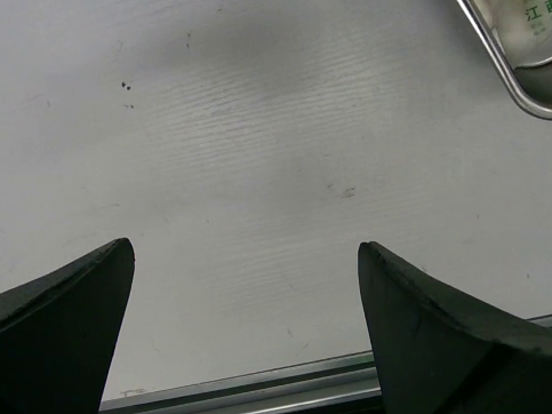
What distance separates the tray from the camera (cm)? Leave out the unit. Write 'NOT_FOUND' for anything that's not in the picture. 21.6
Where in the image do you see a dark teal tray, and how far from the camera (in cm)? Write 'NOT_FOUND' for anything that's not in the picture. NOT_FOUND
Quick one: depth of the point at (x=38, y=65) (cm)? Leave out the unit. 21.6
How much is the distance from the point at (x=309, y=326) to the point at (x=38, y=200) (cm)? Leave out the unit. 19.5
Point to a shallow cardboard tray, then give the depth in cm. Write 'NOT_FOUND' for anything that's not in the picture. NOT_FOUND
